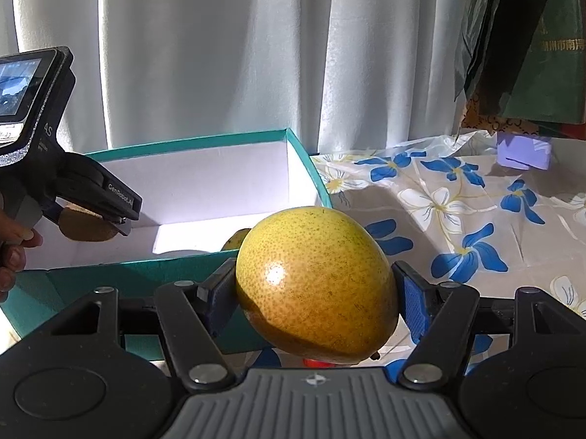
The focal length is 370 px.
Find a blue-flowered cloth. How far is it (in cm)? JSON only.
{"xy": [506, 222], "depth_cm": 39.8}
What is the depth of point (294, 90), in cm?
54.6
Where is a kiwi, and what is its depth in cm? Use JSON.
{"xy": [82, 227], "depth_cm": 25.9}
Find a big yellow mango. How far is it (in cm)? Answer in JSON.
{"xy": [310, 261], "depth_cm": 10.7}
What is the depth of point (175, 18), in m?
0.451
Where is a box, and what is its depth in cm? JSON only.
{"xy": [193, 146], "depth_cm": 39.1}
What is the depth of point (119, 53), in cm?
43.8
